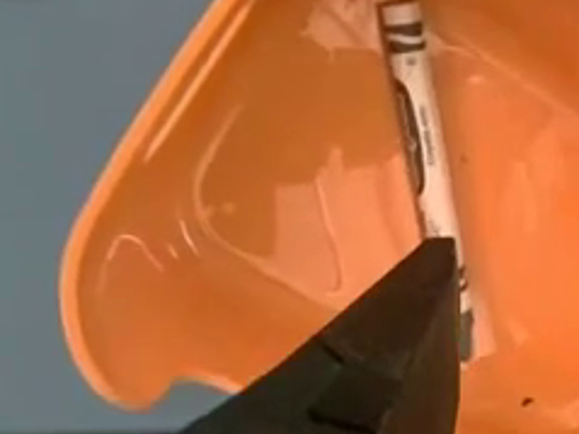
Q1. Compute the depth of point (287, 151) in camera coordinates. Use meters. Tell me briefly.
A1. Point (287, 151) has a depth from the camera of 0.188 meters.

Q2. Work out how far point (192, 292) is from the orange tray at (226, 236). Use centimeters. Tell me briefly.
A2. The vector from point (192, 292) to the orange tray at (226, 236) has a length of 1.9 centimeters.

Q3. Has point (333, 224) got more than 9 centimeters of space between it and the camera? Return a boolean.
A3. True

